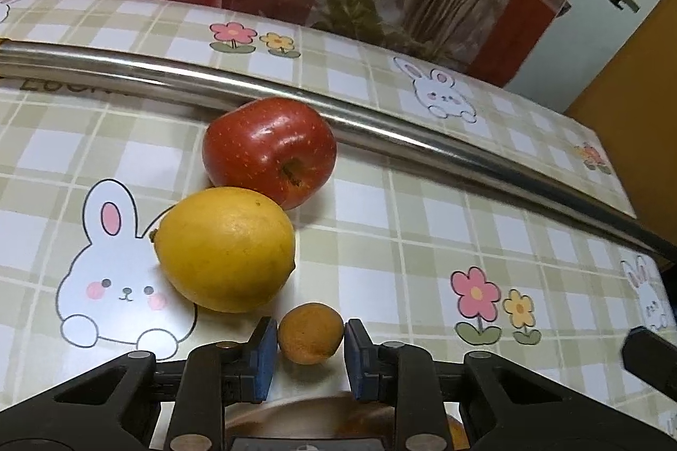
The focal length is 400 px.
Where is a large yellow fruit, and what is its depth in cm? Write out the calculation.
Location: (225, 246)
Edges: (175, 288), (281, 209)
Size in the image = sqrt((281 - 175)**2 + (288 - 209)**2) = 132 px
Real size ~ 5.5 cm
Distance from the camera = focal length * real size / size in the image = 400 * 5.5 / 132 = 16.7 cm
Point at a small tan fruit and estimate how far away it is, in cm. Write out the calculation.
Location: (311, 328)
Edges: (311, 303), (311, 364)
Size in the image = 364 - 303 = 61 px
Real size ~ 2.4 cm
Distance from the camera = focal length * real size / size in the image = 400 * 2.4 / 61 = 15.7 cm
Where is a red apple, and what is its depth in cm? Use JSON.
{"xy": [276, 147], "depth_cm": 18.0}
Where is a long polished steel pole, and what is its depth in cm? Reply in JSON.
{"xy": [124, 72], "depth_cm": 21.4}
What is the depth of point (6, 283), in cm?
14.9
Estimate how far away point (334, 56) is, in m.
0.322
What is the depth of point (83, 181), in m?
0.189
